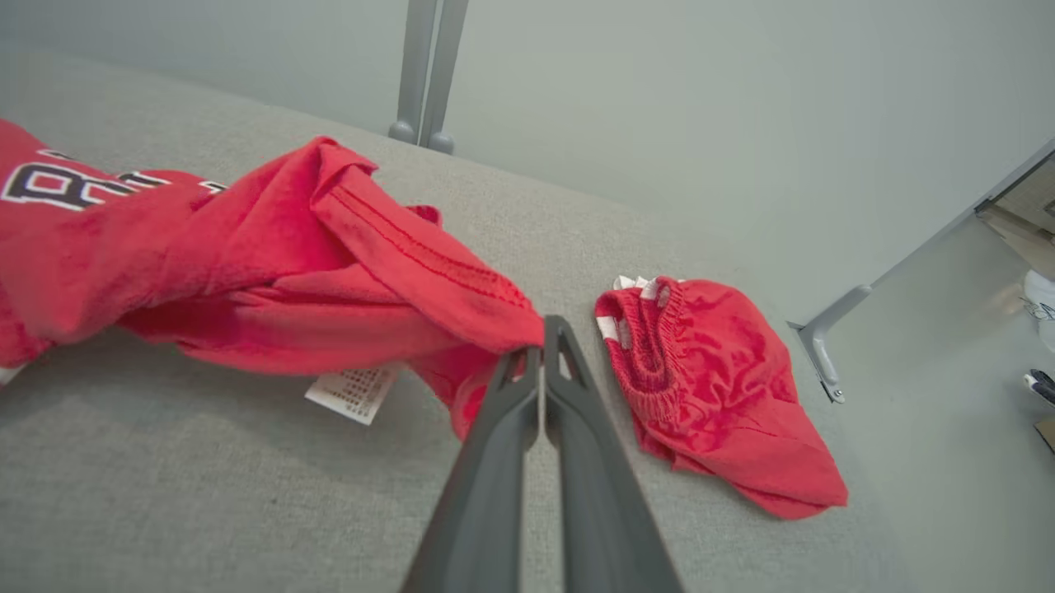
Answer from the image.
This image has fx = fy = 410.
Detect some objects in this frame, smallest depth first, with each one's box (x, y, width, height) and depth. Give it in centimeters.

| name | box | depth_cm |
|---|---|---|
| folded red garment | [0, 120, 543, 318] | 14.0 |
| folded red garment | [595, 277, 253, 242] | 26.6 |

